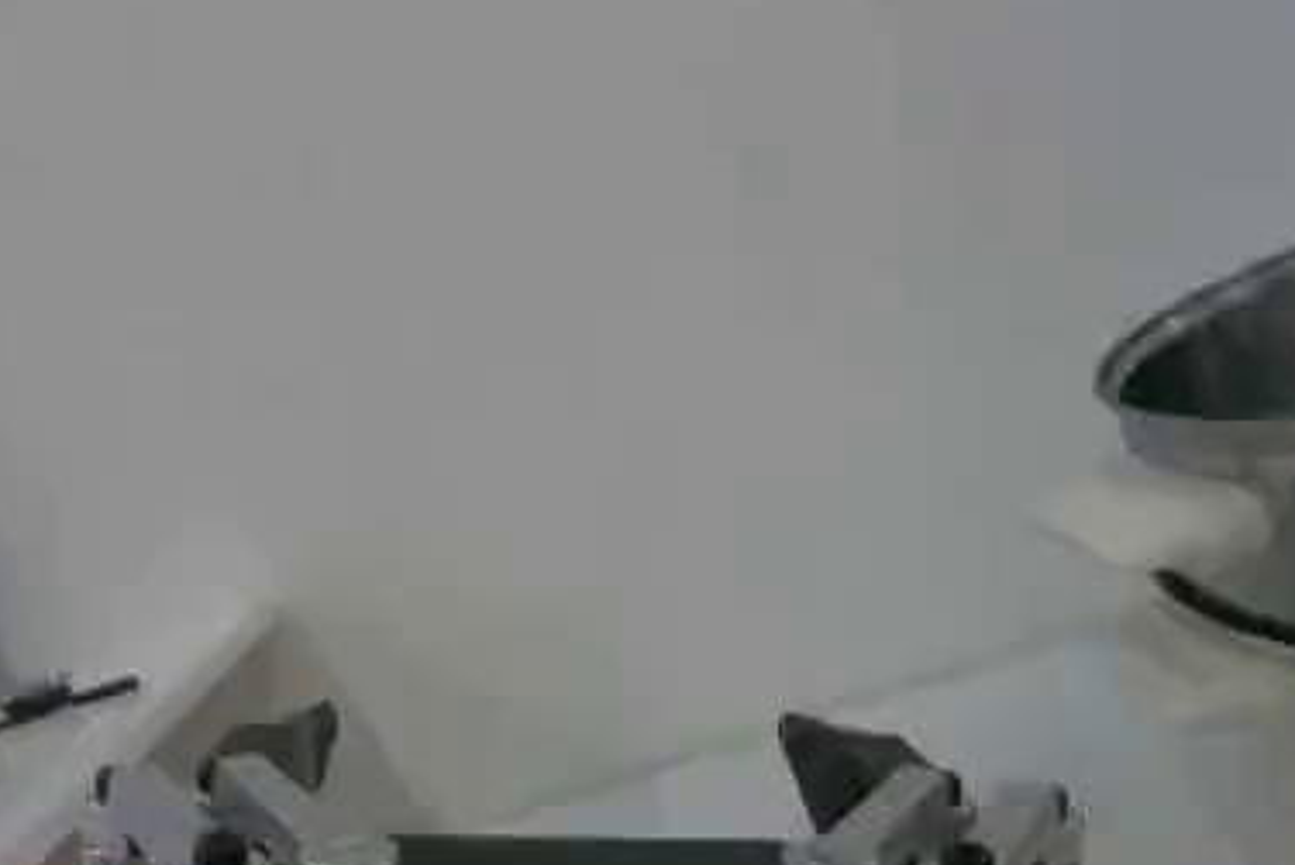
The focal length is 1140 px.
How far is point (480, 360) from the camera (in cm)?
75.9
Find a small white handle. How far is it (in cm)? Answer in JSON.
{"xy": [1158, 522], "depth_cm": 36.0}
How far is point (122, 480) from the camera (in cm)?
81.8
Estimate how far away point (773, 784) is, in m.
0.703
